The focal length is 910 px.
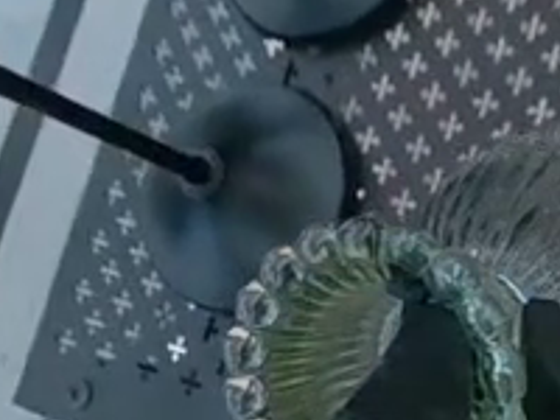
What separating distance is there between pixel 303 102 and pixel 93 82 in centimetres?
143.6

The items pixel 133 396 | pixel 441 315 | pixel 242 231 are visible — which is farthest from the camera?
pixel 133 396

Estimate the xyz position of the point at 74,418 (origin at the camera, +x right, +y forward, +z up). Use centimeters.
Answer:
(-6.0, 28.3, -6.2)

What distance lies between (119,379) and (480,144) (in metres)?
0.13

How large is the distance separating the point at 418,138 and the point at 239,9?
73mm

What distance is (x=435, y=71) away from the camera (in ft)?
0.84

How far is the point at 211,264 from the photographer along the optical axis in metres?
0.26

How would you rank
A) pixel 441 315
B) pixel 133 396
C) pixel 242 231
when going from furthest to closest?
pixel 133 396 → pixel 242 231 → pixel 441 315

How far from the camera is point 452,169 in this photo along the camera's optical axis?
9.65 inches

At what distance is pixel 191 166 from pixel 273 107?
3.3 centimetres

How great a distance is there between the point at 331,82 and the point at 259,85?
2.1cm

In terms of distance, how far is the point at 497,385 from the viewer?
9.1cm

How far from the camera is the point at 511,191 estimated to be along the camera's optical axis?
6.37 inches

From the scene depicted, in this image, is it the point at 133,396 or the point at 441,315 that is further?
the point at 133,396

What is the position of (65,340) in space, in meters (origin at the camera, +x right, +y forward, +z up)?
(-0.064, 0.292, -0.040)

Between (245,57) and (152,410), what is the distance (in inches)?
4.31

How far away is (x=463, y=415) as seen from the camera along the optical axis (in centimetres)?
7.4

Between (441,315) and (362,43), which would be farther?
(362,43)

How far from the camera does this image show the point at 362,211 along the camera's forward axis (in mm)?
254

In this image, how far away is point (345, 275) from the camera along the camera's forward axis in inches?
4.58

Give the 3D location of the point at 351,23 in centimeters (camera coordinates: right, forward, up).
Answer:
(2.1, 26.1, 5.4)

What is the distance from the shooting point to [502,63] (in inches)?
9.66
